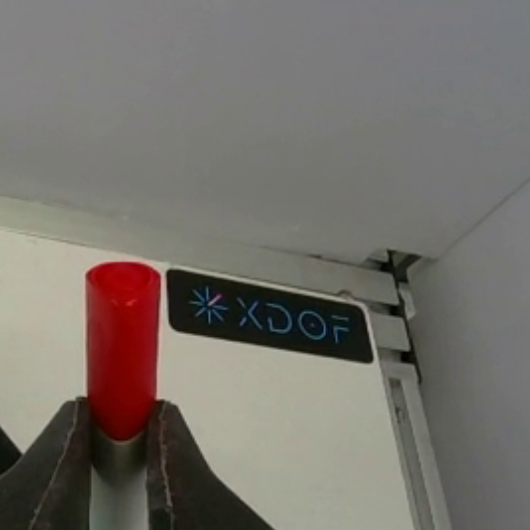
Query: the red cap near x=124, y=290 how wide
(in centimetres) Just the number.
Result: 1.2
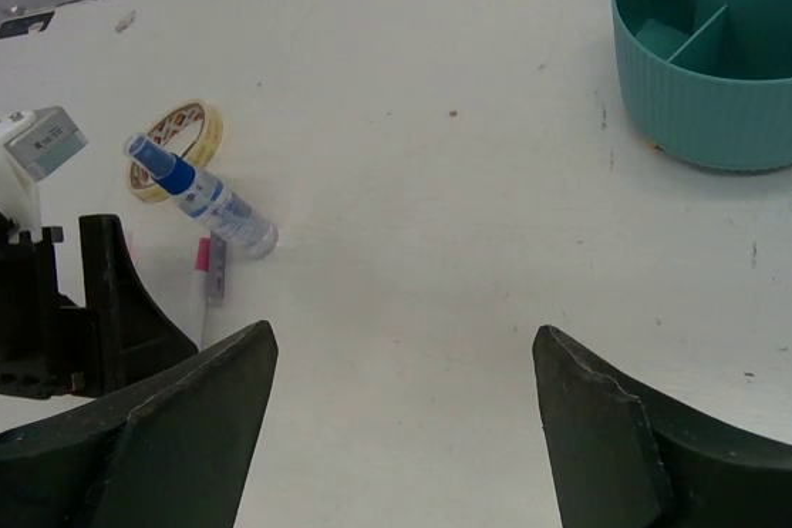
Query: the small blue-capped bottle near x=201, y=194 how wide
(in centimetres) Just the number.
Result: 3.1
